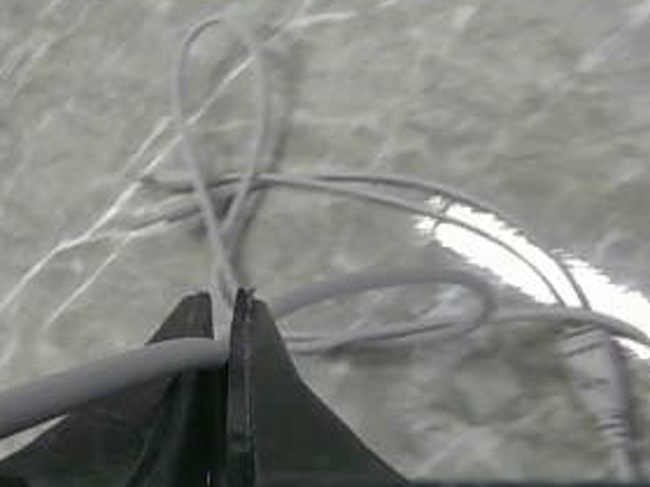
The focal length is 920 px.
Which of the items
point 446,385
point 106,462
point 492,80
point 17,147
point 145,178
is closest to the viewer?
point 106,462

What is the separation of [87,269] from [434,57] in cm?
17.7

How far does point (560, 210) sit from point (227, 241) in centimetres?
13.2

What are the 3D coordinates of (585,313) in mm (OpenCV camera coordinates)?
(77, 21, 280)

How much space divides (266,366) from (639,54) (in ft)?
0.743

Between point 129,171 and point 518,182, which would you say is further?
point 129,171

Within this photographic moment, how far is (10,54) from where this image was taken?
19.16 inches

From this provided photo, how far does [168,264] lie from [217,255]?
0.027 meters

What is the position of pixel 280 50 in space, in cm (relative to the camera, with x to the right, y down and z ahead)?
(-1.9, -8.1, 38.0)

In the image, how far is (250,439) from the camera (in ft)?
0.293

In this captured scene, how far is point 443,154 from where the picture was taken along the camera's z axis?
32.3 centimetres

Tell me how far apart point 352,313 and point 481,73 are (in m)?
0.095

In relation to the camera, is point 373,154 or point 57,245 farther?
point 57,245

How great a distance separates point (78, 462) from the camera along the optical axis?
82 mm

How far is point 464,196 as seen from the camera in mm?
313

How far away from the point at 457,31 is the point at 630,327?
0.126 m

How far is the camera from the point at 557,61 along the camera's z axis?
31.1 centimetres

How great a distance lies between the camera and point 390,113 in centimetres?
34.1

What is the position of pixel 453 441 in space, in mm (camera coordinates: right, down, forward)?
(39, 61, 289)

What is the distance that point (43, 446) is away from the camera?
86mm

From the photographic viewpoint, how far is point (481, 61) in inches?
12.86

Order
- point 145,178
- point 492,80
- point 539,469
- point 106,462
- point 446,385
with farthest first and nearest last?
point 145,178 → point 492,80 → point 446,385 → point 539,469 → point 106,462

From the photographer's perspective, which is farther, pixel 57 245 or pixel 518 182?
pixel 57 245
